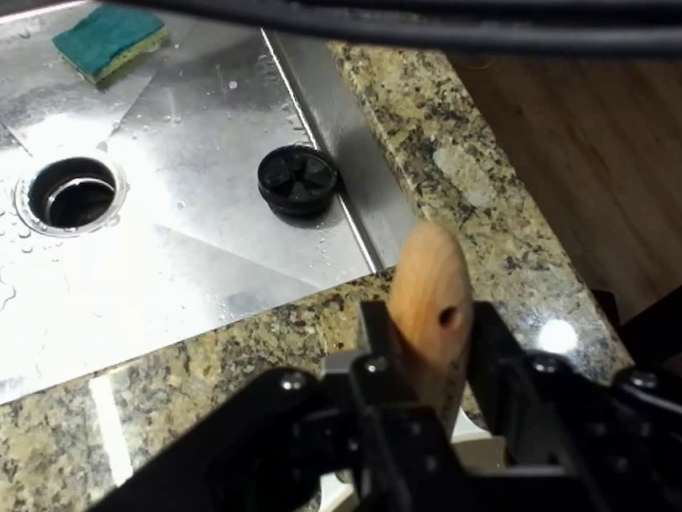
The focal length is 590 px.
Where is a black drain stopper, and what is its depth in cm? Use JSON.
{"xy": [299, 180], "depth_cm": 61.8}
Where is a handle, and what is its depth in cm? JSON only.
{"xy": [429, 279], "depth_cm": 15.2}
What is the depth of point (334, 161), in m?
0.64
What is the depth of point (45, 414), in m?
0.38
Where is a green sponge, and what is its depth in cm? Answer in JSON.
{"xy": [106, 41], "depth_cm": 67.7}
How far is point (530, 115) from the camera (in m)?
1.60
